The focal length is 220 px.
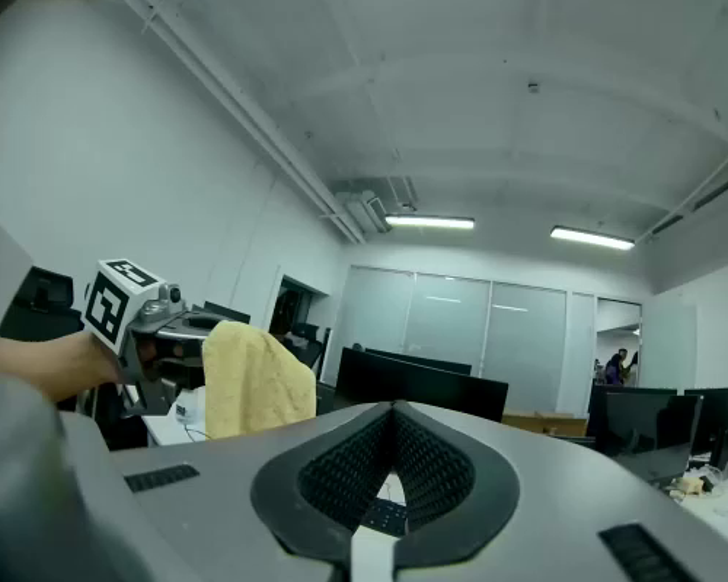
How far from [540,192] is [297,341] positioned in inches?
148.81

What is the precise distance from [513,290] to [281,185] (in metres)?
3.483

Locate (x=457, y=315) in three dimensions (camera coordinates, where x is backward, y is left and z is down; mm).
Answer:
(-2992, -1355, 354)

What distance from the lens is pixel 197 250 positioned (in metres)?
1.866

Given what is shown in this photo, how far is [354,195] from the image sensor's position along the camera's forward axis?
3169 millimetres

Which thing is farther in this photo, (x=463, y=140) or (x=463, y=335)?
(x=463, y=335)

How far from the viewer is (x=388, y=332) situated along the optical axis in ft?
10.980

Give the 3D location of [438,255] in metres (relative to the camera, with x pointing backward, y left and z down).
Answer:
(-3.329, -1.179, -0.573)

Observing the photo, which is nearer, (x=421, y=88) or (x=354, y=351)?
(x=354, y=351)

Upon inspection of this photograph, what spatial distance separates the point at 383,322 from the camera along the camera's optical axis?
3416 mm

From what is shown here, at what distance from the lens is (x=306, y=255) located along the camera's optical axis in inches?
128.17

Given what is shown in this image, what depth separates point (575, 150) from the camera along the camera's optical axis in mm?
1523

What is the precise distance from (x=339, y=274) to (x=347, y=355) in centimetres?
316.2

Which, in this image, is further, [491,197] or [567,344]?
[491,197]

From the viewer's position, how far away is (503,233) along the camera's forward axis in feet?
9.765

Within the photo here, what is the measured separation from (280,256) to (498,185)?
317.6 centimetres

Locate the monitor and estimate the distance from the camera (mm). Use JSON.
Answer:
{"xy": [420, 389], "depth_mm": 697}

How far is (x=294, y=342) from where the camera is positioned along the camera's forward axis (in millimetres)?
2431

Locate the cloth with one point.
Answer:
(255, 379)
